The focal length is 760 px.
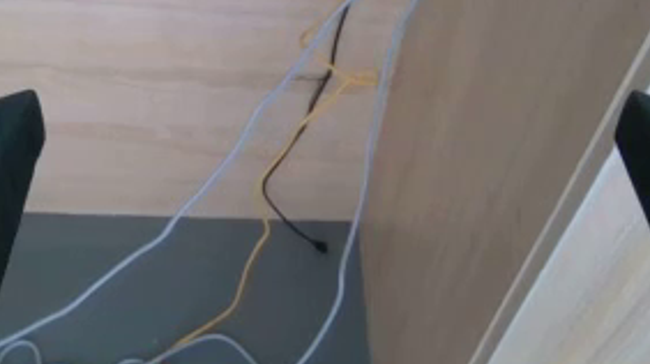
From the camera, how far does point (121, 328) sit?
110.2cm

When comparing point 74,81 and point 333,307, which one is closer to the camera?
point 74,81

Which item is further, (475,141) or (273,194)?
(273,194)

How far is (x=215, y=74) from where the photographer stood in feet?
3.35

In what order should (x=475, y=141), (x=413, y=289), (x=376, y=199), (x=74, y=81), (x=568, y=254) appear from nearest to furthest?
(x=568, y=254) → (x=475, y=141) → (x=413, y=289) → (x=74, y=81) → (x=376, y=199)

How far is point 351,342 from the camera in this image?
1132 mm

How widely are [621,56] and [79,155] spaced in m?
0.85

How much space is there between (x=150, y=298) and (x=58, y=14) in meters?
0.43

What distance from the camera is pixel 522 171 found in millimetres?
602

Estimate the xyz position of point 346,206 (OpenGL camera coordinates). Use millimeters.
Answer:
(32, -40, -1225)

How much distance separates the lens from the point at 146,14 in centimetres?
94.3

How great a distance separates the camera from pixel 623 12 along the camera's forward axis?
459 mm

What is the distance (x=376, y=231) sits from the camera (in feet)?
3.66

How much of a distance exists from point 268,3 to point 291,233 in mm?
408

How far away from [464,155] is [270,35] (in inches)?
13.78

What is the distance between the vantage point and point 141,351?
1087 mm

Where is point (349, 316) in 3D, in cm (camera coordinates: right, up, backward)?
(3.3, -19.8, -115.3)

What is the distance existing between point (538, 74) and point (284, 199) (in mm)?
673

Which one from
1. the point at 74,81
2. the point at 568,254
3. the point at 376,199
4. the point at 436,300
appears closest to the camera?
the point at 568,254

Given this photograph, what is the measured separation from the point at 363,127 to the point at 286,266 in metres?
0.25

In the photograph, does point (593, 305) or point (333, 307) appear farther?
point (333, 307)

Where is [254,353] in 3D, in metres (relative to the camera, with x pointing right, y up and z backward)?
(-0.100, -0.242, -1.103)

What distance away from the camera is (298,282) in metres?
1.17
